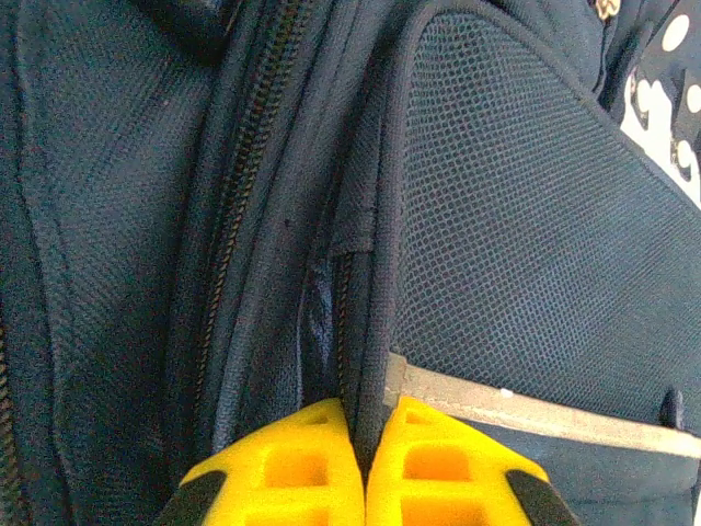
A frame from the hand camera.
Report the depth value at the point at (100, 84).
About 9.3cm

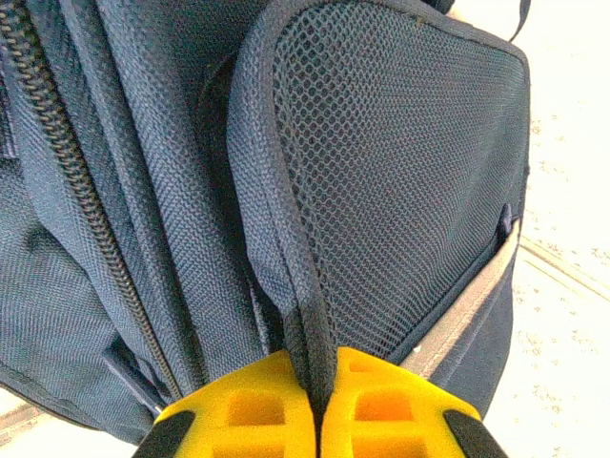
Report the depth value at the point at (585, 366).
About 58.0cm

